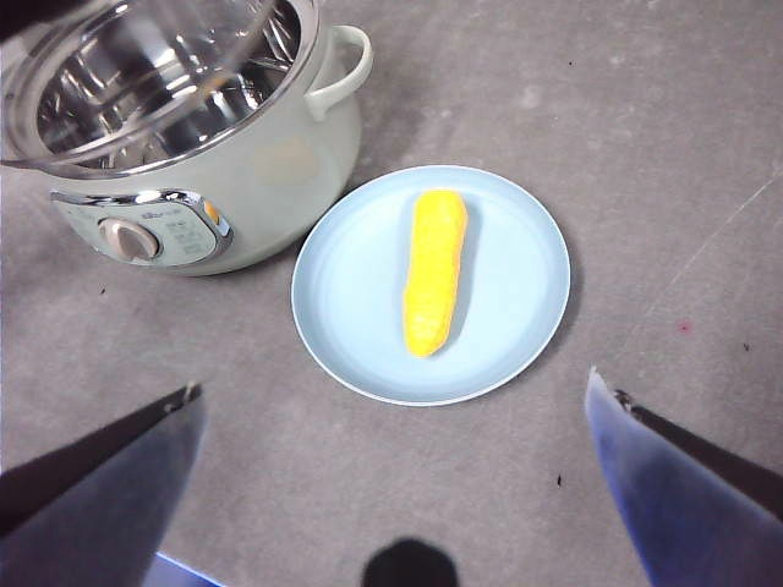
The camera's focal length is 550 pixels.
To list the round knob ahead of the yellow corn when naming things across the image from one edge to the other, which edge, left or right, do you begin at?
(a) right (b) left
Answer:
b
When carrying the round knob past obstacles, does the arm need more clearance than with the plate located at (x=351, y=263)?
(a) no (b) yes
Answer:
a
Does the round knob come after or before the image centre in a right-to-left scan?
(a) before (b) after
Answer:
b
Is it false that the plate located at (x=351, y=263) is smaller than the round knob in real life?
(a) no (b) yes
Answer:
b
